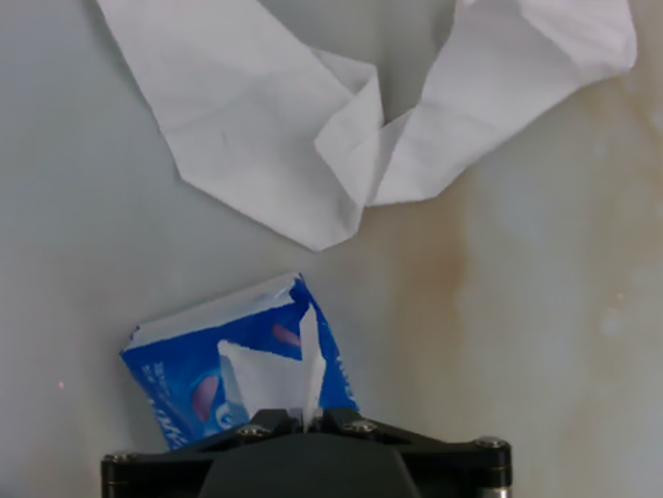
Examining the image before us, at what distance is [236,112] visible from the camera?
0.33 metres

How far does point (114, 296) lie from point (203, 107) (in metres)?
0.11

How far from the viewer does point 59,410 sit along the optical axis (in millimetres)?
346

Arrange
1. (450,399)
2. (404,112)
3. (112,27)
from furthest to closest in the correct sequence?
(450,399) → (404,112) → (112,27)

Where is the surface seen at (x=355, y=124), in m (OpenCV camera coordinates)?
(0.012, -0.064, 0.324)

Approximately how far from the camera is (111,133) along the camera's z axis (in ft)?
1.07

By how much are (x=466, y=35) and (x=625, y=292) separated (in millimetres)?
171

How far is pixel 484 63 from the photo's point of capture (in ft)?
1.02

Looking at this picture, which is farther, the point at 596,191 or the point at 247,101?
the point at 596,191

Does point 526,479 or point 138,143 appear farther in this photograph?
point 526,479

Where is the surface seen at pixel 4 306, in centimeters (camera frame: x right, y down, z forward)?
(-17.6, 3.1, 33.6)

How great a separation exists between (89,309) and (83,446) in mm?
79

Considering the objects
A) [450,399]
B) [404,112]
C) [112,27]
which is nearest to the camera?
[112,27]

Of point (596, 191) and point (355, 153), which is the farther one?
point (596, 191)

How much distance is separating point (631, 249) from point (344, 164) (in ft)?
0.56

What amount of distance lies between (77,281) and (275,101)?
0.468ft

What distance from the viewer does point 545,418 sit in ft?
1.21

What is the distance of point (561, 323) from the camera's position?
1.188 feet

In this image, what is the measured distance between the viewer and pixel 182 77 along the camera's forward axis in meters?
0.32

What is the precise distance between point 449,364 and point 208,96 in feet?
0.65

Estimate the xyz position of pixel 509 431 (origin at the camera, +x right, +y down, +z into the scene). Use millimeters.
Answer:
(103, 105, 369)

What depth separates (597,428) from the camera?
1.225ft

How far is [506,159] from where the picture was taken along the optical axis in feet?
1.14
